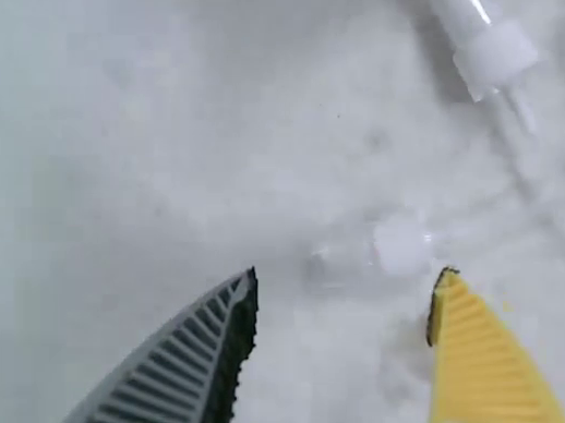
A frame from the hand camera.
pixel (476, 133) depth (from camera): 17.1 centimeters
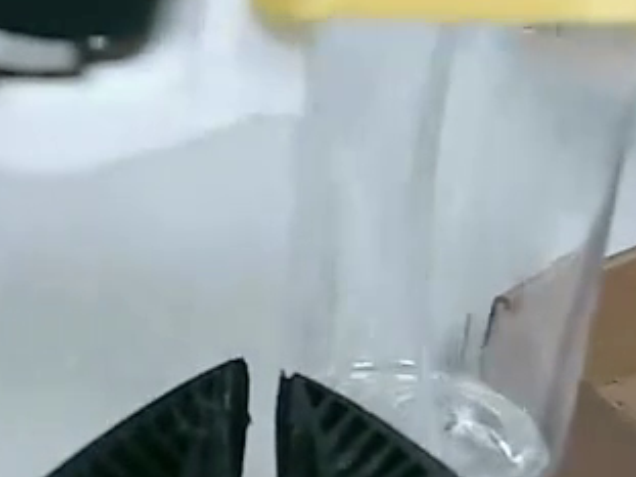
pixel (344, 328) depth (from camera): 30.9 centimeters
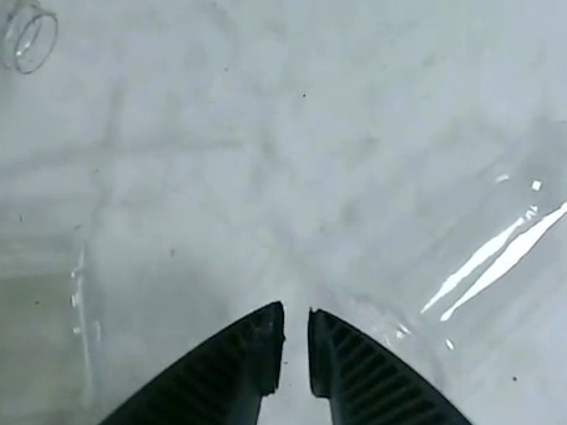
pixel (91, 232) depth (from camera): 15.7 centimeters
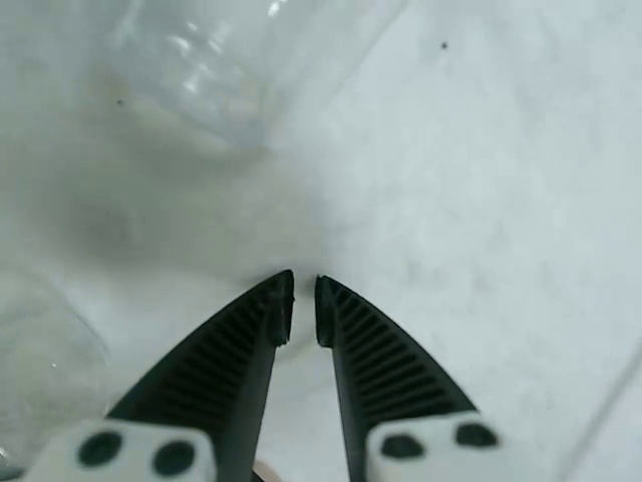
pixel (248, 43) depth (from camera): 10.9 centimeters
